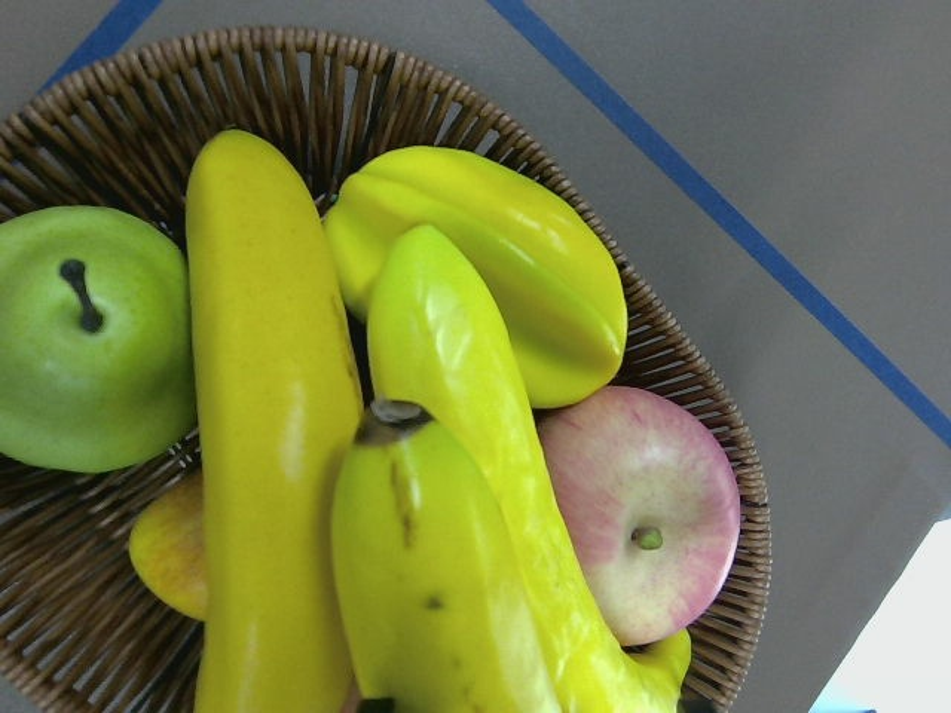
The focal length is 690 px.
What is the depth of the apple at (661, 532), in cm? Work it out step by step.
Physical size: about 7.4 cm
Edges: (609, 387), (693, 620)
Size in the image = sqrt((693 - 609)^2 + (620 - 387)^2) = 248 px
Distance from the camera = focal length * physical size / size in the image = 690 * 7.4 / 248 = 20.6 cm
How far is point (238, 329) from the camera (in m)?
0.17
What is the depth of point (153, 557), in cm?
20.1
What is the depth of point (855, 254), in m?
0.31
